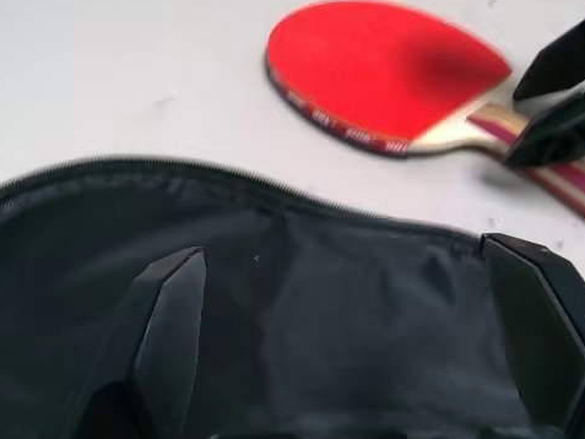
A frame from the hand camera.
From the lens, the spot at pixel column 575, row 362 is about 0.08 meters away.
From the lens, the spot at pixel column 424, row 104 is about 0.31 meters away.
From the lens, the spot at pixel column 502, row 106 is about 0.32 meters away.
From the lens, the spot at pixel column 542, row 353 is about 0.09 meters away.
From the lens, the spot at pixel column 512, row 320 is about 0.10 meters away.
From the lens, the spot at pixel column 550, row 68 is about 0.31 meters away.
